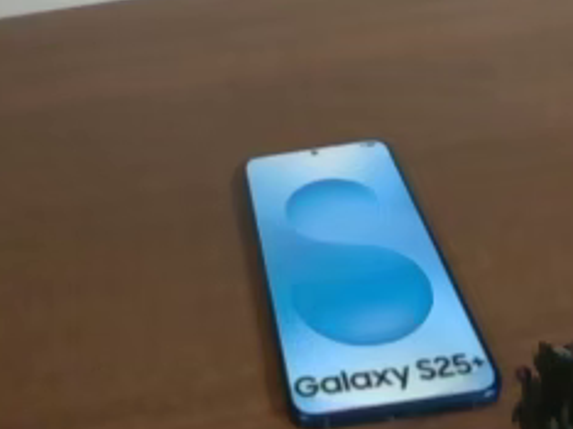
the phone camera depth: 295 mm.
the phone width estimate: 73 mm.
